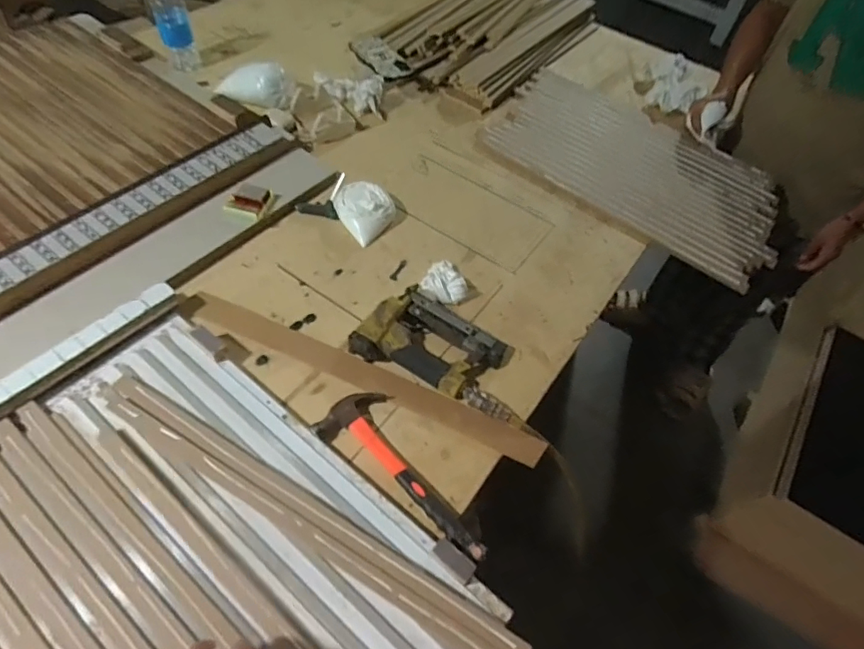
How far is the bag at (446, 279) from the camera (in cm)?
83.9
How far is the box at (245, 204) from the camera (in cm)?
87.2
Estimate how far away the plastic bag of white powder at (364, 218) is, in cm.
91.4
